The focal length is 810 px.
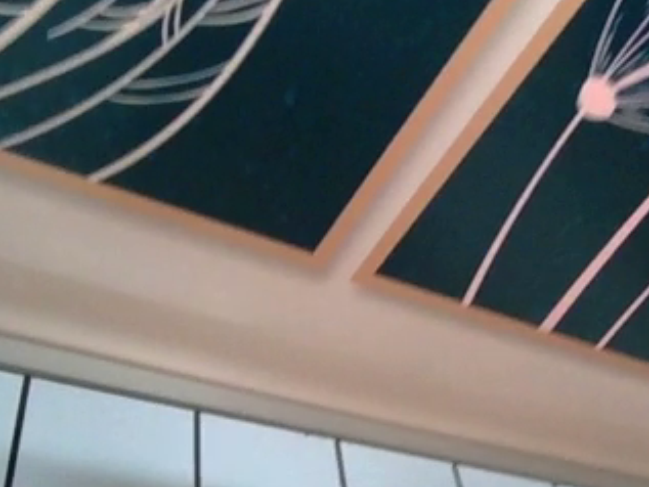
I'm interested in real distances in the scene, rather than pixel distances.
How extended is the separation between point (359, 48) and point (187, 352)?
0.232 m

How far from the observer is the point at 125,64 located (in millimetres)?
397

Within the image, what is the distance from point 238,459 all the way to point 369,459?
9.9cm

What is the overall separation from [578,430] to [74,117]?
46.6 cm

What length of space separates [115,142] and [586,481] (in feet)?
1.533

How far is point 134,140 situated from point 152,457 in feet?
0.590

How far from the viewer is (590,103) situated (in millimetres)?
439

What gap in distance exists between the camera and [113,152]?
42.7cm

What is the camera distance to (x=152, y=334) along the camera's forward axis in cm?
51.3

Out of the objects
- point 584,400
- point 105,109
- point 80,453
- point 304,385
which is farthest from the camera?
point 584,400

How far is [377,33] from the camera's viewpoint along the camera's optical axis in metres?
0.399

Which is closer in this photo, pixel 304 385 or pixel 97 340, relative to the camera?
pixel 97 340

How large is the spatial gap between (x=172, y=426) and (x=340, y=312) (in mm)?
124

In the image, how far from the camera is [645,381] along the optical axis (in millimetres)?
622

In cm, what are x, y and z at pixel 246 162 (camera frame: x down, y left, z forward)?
(-4.3, 4.1, 44.1)

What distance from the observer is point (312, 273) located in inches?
19.60

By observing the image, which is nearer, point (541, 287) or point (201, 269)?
point (201, 269)

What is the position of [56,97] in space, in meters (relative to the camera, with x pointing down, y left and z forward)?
(-0.070, 0.127, 0.404)

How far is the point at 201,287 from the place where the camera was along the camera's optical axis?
0.494 m

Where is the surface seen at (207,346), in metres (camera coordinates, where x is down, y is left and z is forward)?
(0.066, 0.073, 0.527)

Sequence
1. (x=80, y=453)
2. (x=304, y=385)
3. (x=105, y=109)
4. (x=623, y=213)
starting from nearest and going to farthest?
(x=105, y=109)
(x=80, y=453)
(x=623, y=213)
(x=304, y=385)

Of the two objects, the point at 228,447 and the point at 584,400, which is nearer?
the point at 228,447

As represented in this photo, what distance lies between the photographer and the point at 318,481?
514 mm
